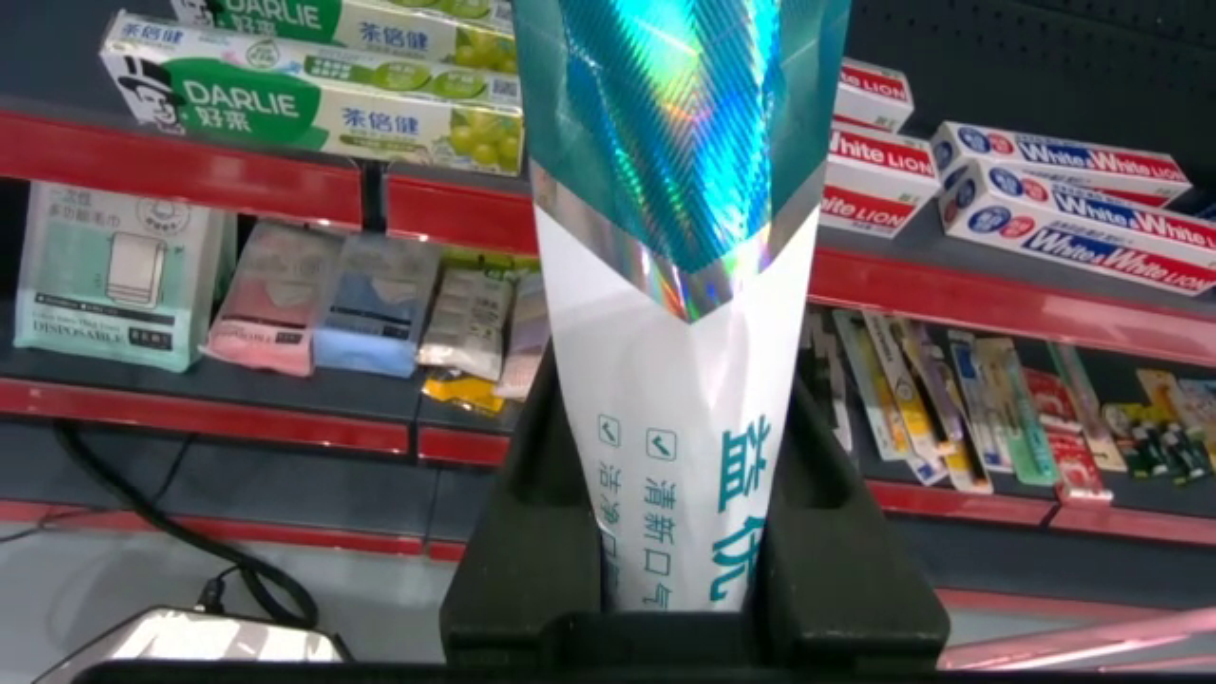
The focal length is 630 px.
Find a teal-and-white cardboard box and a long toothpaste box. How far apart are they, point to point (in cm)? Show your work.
Teal-and-white cardboard box: at (453, 31), depth ≈ 39.8 cm
Long toothpaste box: at (884, 183), depth ≈ 39.7 cm
Offset in the image plane ≈ 29.1 cm
Depth offset = 39.8 - 39.7 = 0.1 cm
Straight-line distance = sqrt(offset in the image plane^2 + depth offset^2) = sqrt(29.1^2 + 0.1^2) = 29.1 cm
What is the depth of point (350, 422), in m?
0.736
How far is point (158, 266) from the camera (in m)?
0.686
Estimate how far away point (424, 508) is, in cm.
105.9
